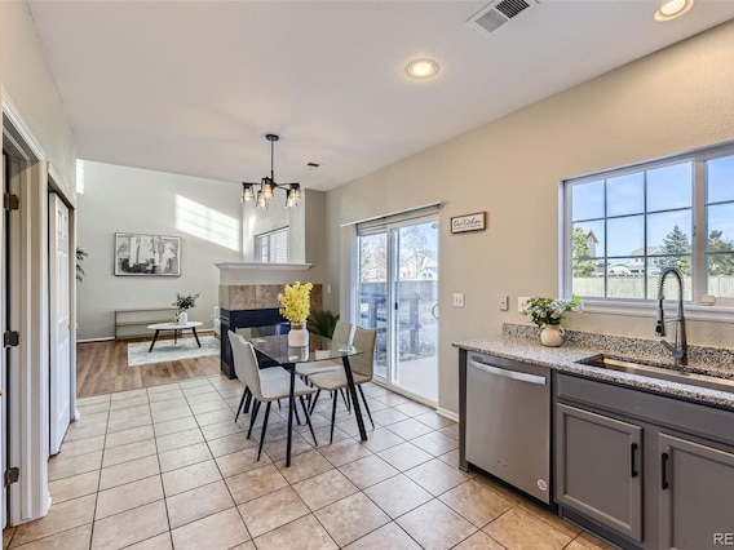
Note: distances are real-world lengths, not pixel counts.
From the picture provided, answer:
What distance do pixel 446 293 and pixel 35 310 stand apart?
9.58ft

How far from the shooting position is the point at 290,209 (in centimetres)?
603

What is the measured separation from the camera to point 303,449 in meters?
2.84

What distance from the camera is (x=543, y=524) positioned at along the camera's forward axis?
6.33 ft

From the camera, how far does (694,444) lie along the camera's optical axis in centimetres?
146

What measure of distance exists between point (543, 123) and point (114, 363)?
648cm

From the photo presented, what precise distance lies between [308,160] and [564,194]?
2.65 m

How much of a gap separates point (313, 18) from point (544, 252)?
2052 mm

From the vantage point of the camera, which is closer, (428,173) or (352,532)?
(352,532)

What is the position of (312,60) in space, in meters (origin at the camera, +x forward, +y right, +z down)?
(2.19, -0.32, -1.28)

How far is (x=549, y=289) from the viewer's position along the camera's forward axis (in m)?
2.53

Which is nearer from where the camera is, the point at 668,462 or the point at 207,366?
the point at 668,462

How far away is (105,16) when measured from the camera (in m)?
1.89

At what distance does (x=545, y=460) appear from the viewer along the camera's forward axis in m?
1.99

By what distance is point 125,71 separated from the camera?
7.79ft

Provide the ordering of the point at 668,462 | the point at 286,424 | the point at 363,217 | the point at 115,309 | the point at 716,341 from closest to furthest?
the point at 668,462 < the point at 716,341 < the point at 286,424 < the point at 363,217 < the point at 115,309

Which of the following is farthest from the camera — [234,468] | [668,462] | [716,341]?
[234,468]

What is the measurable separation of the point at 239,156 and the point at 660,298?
3807mm

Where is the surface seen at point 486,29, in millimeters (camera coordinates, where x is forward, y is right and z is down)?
(1876, 627, -1283)

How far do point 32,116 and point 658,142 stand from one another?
3399 millimetres

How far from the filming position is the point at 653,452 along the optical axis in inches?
62.3

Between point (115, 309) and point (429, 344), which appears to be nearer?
point (429, 344)

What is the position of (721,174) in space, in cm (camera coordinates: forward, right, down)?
(188, 192, -54)
